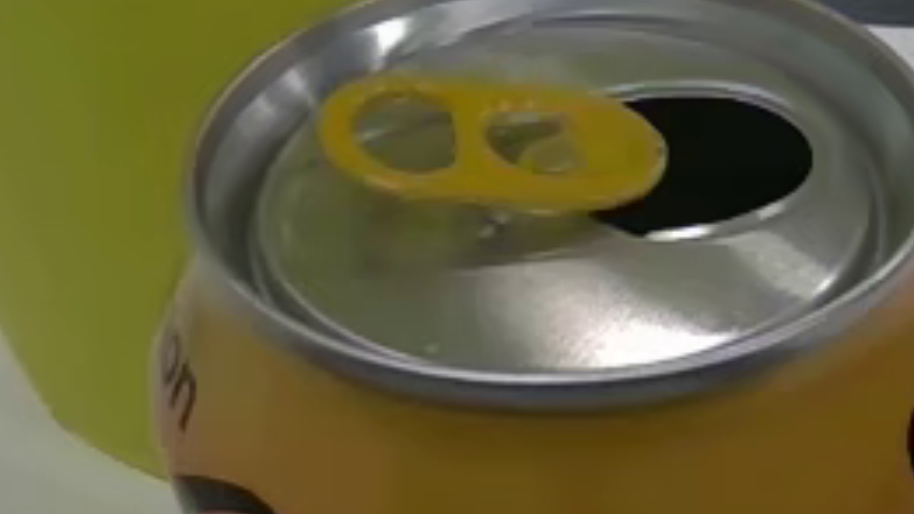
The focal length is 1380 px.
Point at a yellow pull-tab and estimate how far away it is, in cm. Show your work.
Position in the image: (404, 134)
Edge pixels: (319, 131), (665, 158)
Size in the image = √((665 − 319)² + (158 − 131)²) = 347 px
Physical size ≈ 2.5 cm
Depth = focal length × physical size ÷ size in the image = 1380 × 2.5 ÷ 347 = 9.9 cm
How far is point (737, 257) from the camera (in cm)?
9.0
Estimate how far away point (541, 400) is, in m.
0.080
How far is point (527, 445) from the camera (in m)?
0.081
